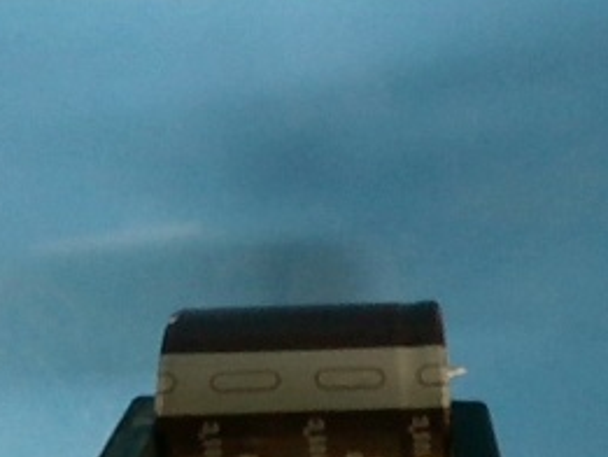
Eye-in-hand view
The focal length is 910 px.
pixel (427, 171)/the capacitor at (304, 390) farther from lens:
pixel (427, 171)
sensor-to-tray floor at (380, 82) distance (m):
0.165
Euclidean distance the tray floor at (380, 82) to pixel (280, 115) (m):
0.020
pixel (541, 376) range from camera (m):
0.203
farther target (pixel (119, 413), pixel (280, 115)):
pixel (119, 413)
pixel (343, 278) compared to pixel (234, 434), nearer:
pixel (234, 434)
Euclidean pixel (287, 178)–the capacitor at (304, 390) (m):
0.048
